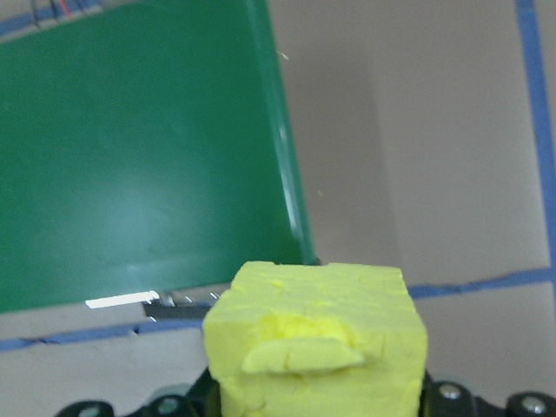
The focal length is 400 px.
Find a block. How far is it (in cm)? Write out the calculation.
Location: (306, 340)
Opposite edges: (204, 339), (426, 339)
Apparent span = 426 - 204 = 222 px
Actual span ≈ 6.4 cm
Depth = focal length × actual span / apparent span = 400 × 6.4 / 222 = 11.5 cm
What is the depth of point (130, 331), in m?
0.313
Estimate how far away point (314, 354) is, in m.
0.113
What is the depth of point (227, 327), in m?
0.118
